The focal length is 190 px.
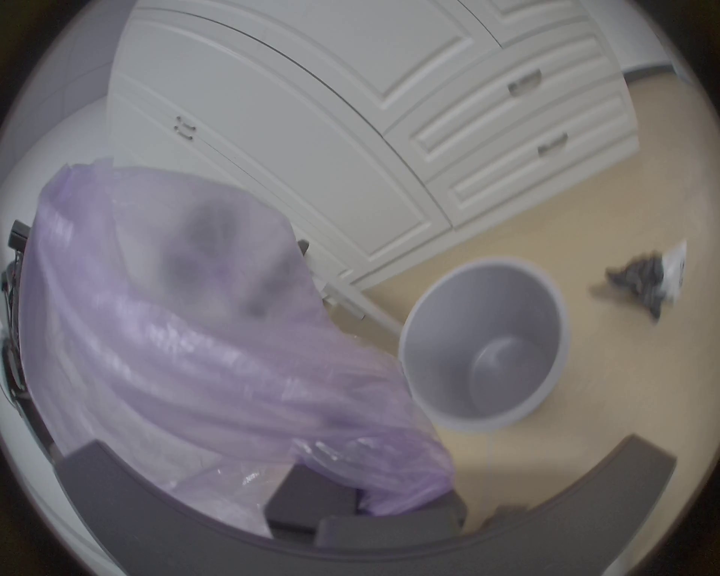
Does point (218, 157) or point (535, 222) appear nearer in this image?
point (535, 222)

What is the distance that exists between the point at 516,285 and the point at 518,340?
0.172 m

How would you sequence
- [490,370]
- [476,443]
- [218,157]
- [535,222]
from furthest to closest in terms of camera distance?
1. [218,157]
2. [535,222]
3. [490,370]
4. [476,443]

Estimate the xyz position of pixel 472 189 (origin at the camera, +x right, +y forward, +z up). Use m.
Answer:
(0.334, 0.492, 0.296)

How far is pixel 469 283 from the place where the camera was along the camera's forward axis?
29.3 cm

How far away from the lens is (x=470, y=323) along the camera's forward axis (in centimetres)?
34.2

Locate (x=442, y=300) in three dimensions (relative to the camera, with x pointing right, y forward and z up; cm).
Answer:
(14.1, 31.6, -2.0)

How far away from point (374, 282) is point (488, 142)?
704 millimetres

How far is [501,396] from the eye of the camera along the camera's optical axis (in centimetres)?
30.9

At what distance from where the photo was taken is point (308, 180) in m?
0.577

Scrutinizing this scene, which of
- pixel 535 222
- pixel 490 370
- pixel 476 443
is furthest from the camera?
pixel 535 222

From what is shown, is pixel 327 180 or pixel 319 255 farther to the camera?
pixel 319 255

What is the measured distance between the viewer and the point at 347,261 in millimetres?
839

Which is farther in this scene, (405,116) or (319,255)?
(319,255)

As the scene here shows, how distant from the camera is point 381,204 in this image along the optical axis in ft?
1.977

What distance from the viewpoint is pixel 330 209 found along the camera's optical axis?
655mm

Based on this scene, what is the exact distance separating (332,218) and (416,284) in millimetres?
396

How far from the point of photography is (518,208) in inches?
19.40

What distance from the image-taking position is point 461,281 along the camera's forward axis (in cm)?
29.4

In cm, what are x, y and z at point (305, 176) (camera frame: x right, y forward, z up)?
(-17.6, 56.6, 36.5)

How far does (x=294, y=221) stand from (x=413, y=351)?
653mm

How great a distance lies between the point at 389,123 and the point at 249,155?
0.463m

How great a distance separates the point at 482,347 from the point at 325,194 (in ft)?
2.074
